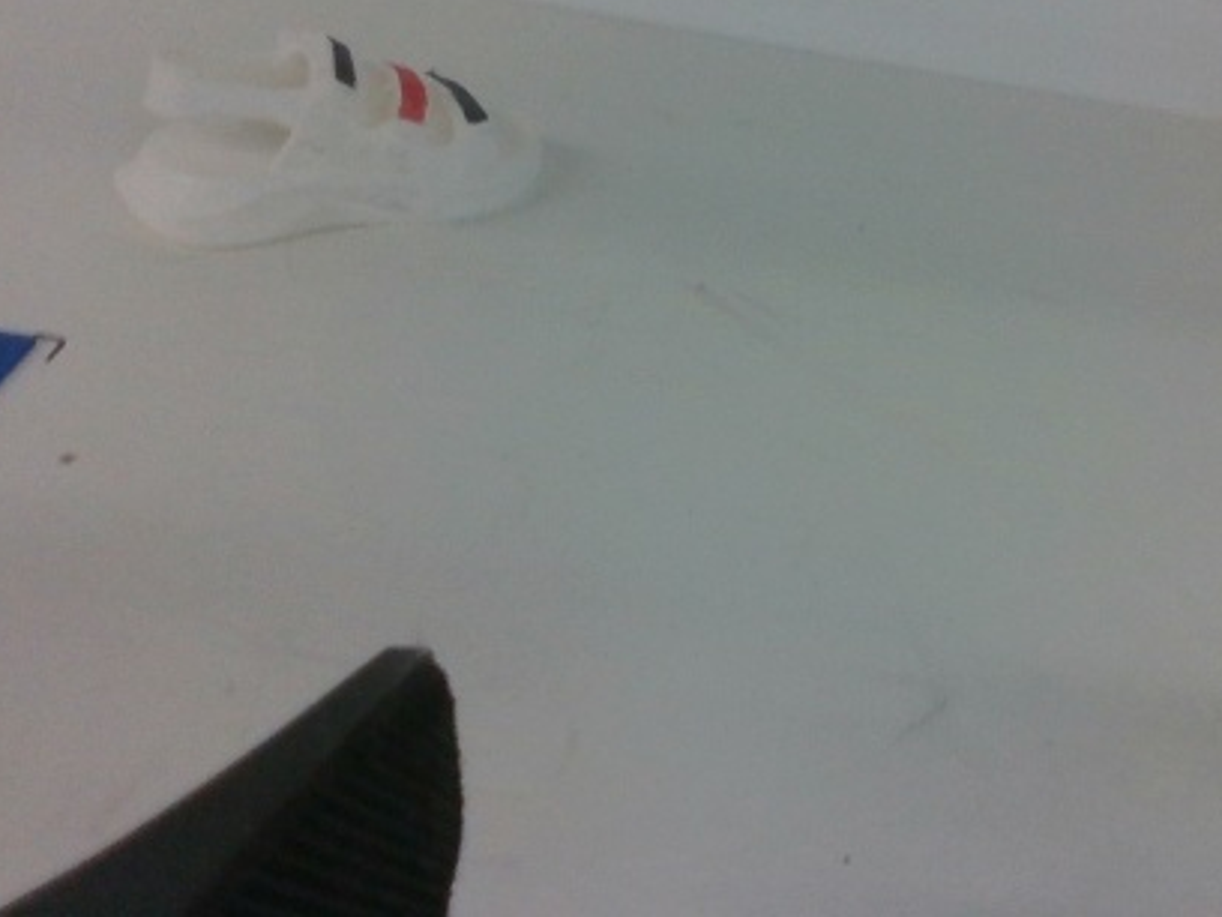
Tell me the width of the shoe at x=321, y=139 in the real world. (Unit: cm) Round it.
6 cm
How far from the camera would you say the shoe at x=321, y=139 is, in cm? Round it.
41 cm
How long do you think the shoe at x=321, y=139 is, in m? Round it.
0.11 m
